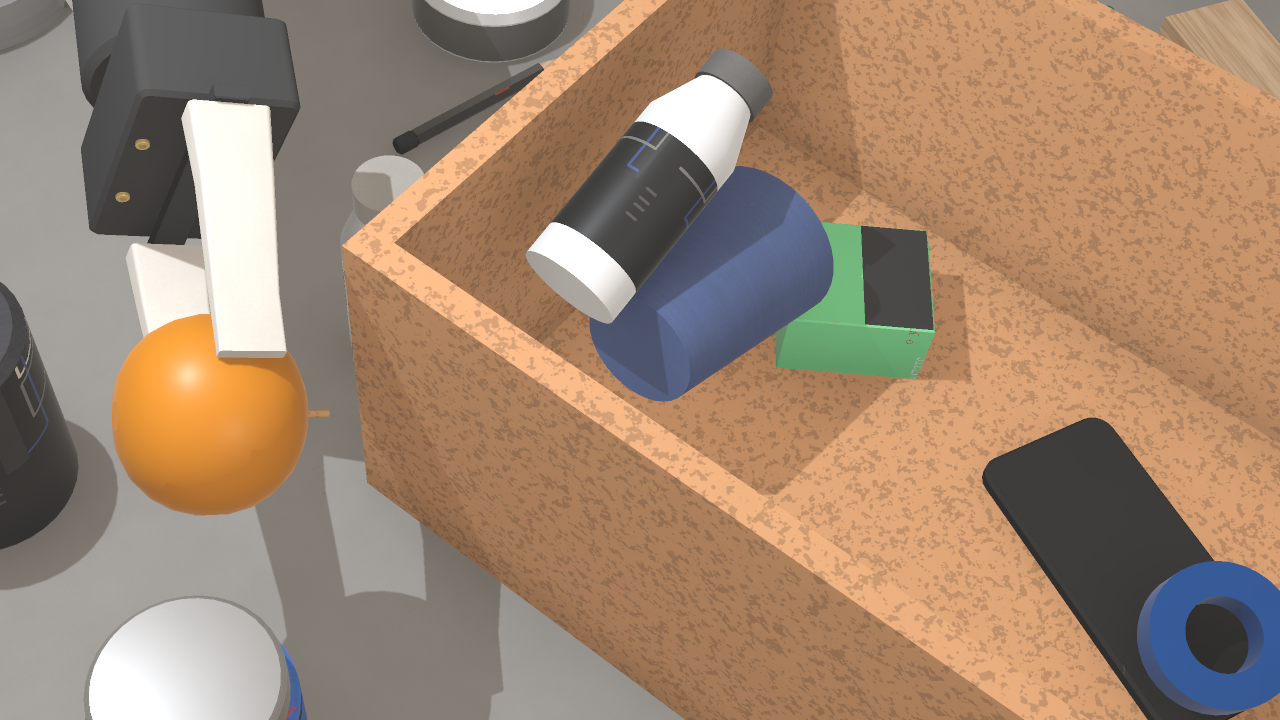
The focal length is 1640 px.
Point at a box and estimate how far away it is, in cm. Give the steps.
Position in the image: (867, 307)
Edges: (852, 373), (864, 226)
Size in the image = √((864 - 852)² + (373 - 226)²) = 147 px
Physical size ≈ 7.0 cm
Distance = focal length × physical size / size in the image = 1640 × 7.0 / 147 = 78.1 cm
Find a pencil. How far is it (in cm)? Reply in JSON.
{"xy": [467, 109], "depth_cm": 84.1}
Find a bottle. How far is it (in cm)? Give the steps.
Position in the image: (650, 188)
Edges: (561, 296), (751, 63)
Size in the image = √((751 - 561)² + (296 - 63)²) = 301 px
Physical size ≈ 12.1 cm
Distance = focal length × physical size / size in the image = 1640 × 12.1 / 301 = 65.9 cm
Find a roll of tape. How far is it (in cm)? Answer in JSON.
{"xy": [1176, 655], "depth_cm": 67.3}
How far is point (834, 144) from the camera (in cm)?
83.1
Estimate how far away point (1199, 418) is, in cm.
77.8
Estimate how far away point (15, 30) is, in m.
0.839
